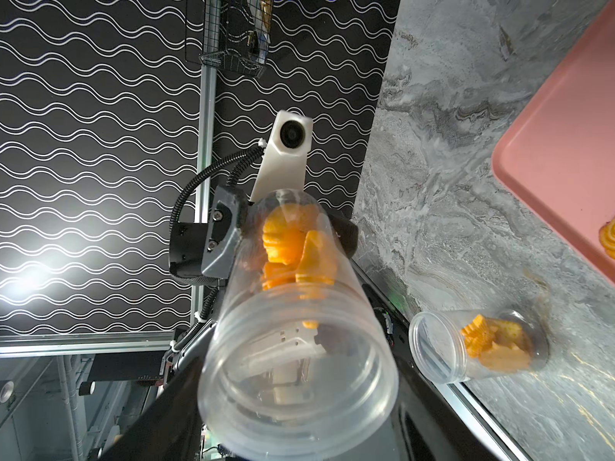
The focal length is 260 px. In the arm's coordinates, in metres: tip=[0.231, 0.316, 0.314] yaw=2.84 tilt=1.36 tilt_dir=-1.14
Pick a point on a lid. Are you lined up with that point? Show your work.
Lid: at (436, 340)
Spot straight below the gripper: (299, 372)
Error right in the image ≈ -0.126 m, ignoring height (the point only appears right of the landing spot because of the viewpoint)
Error up in the image ≈ 0.004 m
Image right, in the arm's axes = (cos(yaw), sin(yaw)) = (cos(2.84), sin(2.84)) = (-0.955, 0.297)
Image up, in the arm's axes = (-sin(yaw), cos(yaw)) = (-0.297, -0.955)
Move = error right × image right + error up × image up = -0.126 × (-0.955, 0.297) + 0.004 × (-0.297, -0.955) = (0.119, -0.041) m
Goal = tip + move = (0.231, 0.316) + (0.119, -0.041) = (0.350, 0.275) m
Distance to move = √(0.119² + (-0.041)²) = 0.126 m
Lined up (within 0.02 m)? 0.126 ≥ 0.02, so no
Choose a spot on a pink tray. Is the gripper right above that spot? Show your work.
Pink tray: at (584, 157)
Spot straight below the gripper: (299, 372)
Error right in the image ≈ -0.019 m, ignoring height (the point only appears right of the landing spot because of the viewpoint)
Error up in the image ≈ 0.161 m
Image right, in the arm's axes = (cos(yaw), sin(yaw)) = (cos(2.84), sin(2.84)) = (-0.955, 0.297)
Image up, in the arm's axes = (-sin(yaw), cos(yaw)) = (-0.297, -0.955)
Move = error right × image right + error up × image up = -0.019 × (-0.955, 0.297) + 0.161 × (-0.297, -0.955) = (-0.030, -0.159) m
Goal = tip + move = (0.231, 0.316) + (-0.030, -0.159) = (0.201, 0.157) m
Distance to move = √((-0.030)² + (-0.159)²) = 0.162 m
Lined up (within 0.02 m)? 0.162 ≥ 0.02, so no
